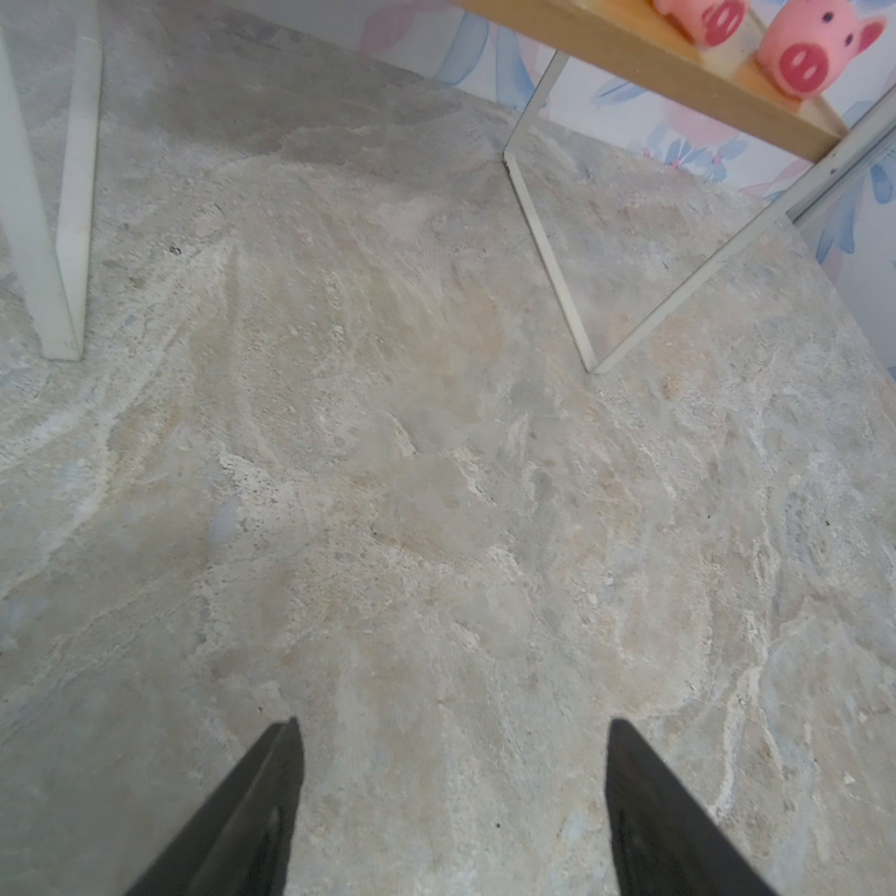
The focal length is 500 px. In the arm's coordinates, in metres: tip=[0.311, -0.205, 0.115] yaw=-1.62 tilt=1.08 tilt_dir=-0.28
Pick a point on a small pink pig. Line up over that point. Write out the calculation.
Small pink pig: at (817, 35)
Going straight down, the gripper lands at: (334, 765)
Error right in the image ≈ 0.104 m
Error up in the image ≈ 0.202 m
Image right, in the arm's axes = (cos(yaw), sin(yaw)) = (cos(-1.62), sin(-1.62)) = (-0.049, -0.999)
Image up, in the arm's axes = (-sin(yaw), cos(yaw)) = (0.999, -0.049)
Move = error right × image right + error up × image up = 0.104 × (-0.049, -0.999) + 0.202 × (0.999, -0.049) = (0.197, -0.114) m
Target = tip + move = (0.311, -0.205) + (0.197, -0.114) = (0.508, -0.319) m
Distance to move = √(0.197² + (-0.114)²) = 0.228 m
Lined up already (within 0.02 m)? 0.228 ≥ 0.02, so no
